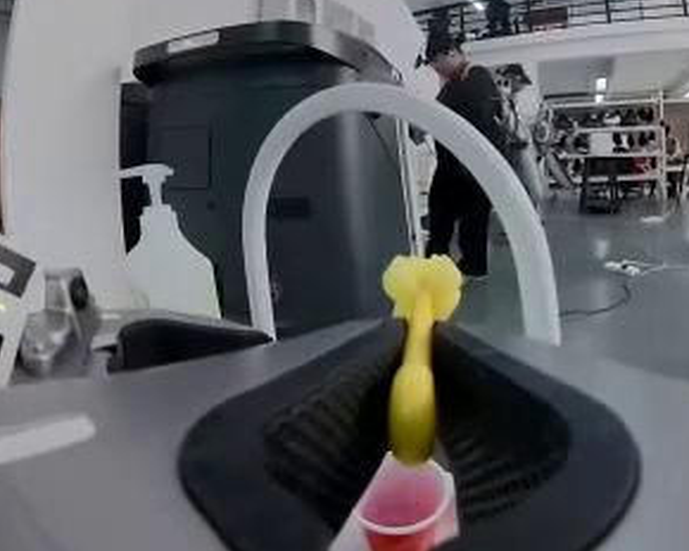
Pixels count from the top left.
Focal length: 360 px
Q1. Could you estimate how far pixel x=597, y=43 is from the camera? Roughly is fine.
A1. 3369mm

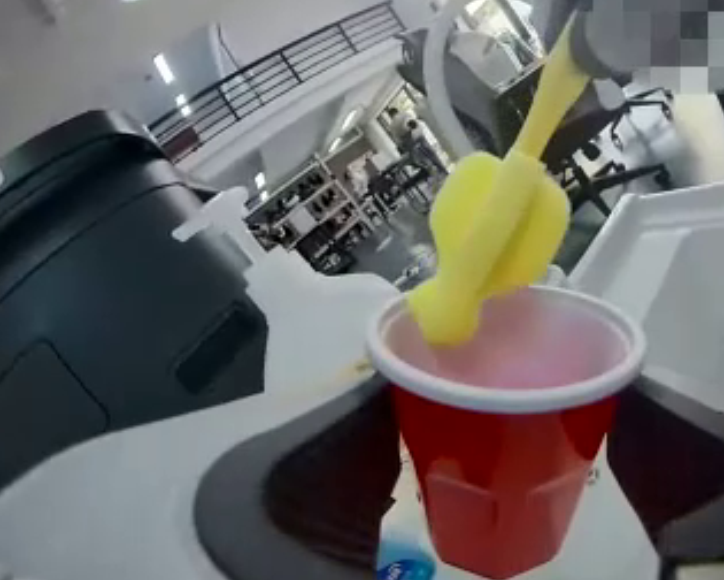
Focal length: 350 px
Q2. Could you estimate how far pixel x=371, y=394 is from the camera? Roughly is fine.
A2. 77mm

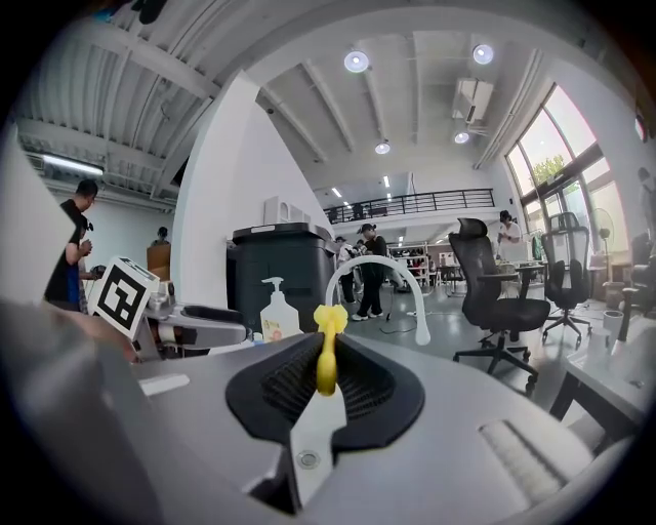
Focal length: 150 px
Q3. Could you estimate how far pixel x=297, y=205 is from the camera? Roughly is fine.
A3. 2858mm

